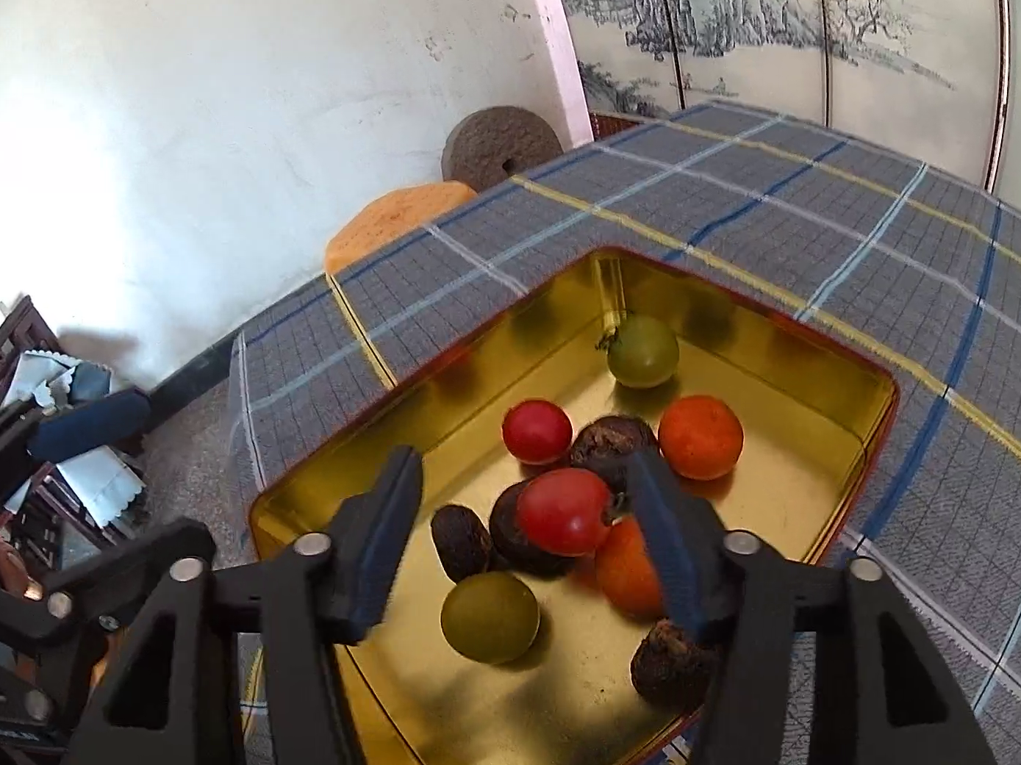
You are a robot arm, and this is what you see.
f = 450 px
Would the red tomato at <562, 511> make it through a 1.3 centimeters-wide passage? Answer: Nope
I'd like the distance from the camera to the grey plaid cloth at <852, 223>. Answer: 28.3 centimeters
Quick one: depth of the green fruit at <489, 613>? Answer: 13.1 centimeters
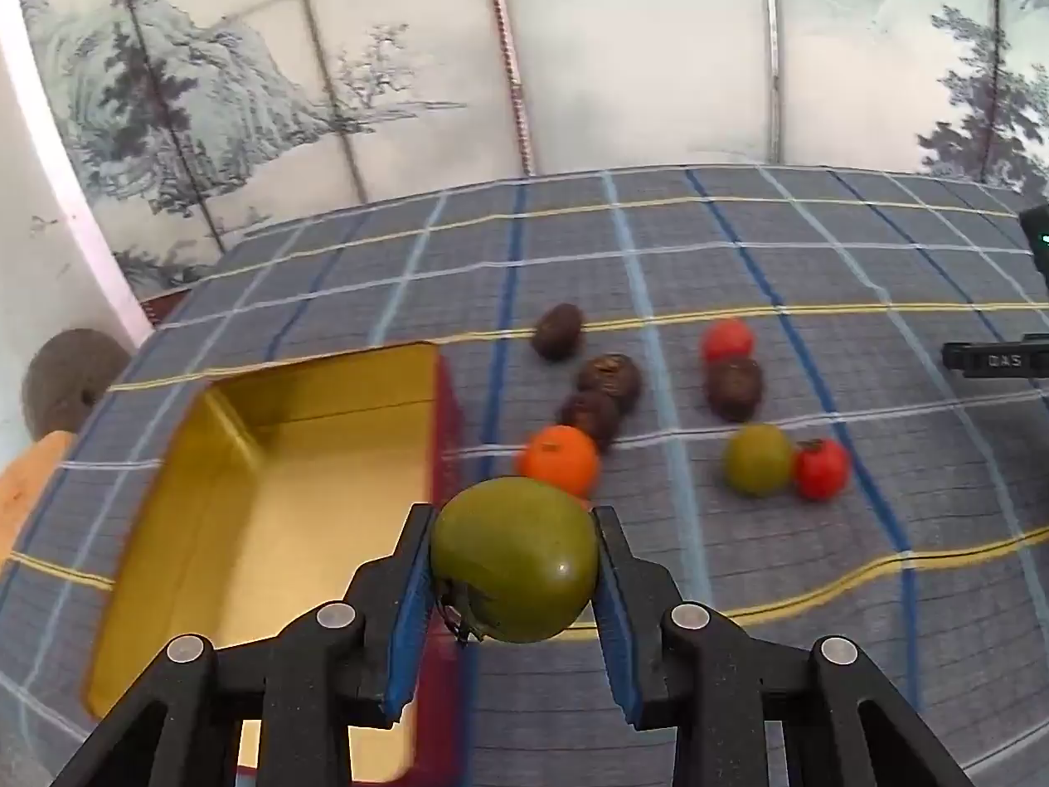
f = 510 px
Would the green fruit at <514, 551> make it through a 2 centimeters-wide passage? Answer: Nope
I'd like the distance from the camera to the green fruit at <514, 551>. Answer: 9.4 centimeters
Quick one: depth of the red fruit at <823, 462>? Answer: 20.9 centimeters
